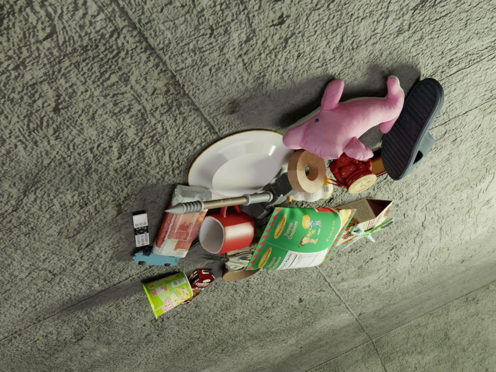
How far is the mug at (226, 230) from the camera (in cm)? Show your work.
Opposite edges: (199, 230), (254, 230)
Physical size across the line of sight ≈ 12.5 cm
Size in the image = 254 - 199 = 55 px
Focal length ≈ 470 px
Depth = focal length * physical size / size in the image = 470 * 12.5 / 55 = 106.8 cm
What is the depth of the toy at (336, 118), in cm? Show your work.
Opposite edges: (392, 76), (320, 157)
Physical size across the line of sight ≈ 21.1 cm
Size in the image = sqrt((392 - 320)^2 + (157 - 76)^2) = 108 px
Depth = focal length * physical size / size in the image = 470 * 21.1 / 108 = 91.8 cm
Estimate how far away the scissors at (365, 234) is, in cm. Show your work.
Opposite edges: (343, 249), (394, 220)
Physical size across the line of sight ≈ 16.5 cm
Size in the image = sqrt((394 - 343)^2 + (249 - 220)^2) = 59 px
Depth = focal length * physical size / size in the image = 470 * 16.5 / 59 = 131.4 cm
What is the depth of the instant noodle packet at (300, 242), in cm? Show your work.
Opposite edges: (246, 269), (354, 210)
Physical size across the line of sight ≈ 30.6 cm
Size in the image = sqrt((354 - 246)^2 + (269 - 210)^2) = 123 px
Depth = focal length * physical size / size in the image = 470 * 30.6 / 123 = 116.9 cm
